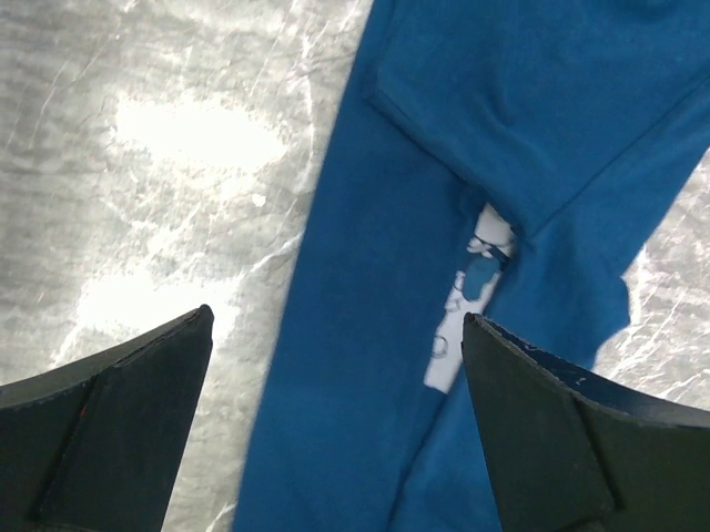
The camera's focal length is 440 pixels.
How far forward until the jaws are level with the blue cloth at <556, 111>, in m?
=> 0.164
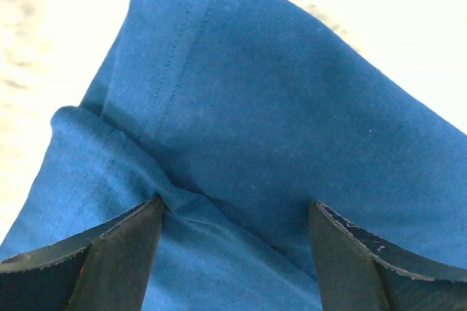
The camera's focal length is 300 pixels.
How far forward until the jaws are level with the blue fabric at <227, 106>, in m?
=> 0.022
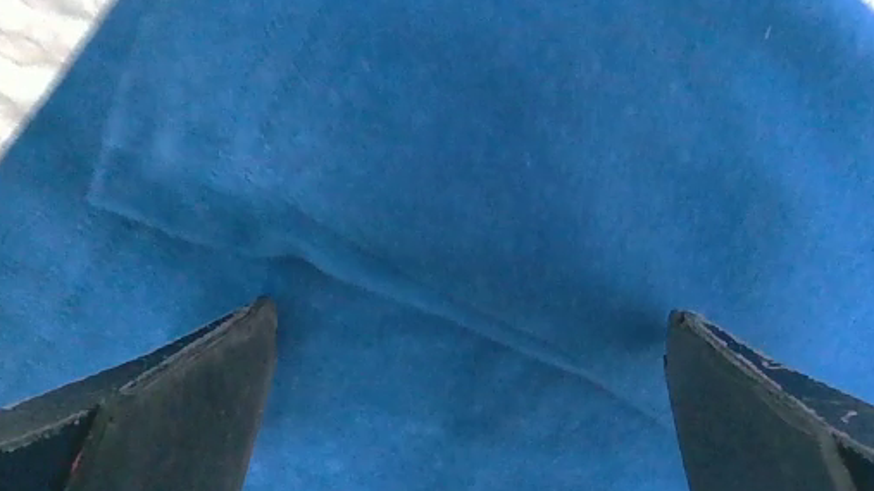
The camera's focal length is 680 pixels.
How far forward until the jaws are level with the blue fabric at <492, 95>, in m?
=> 0.036
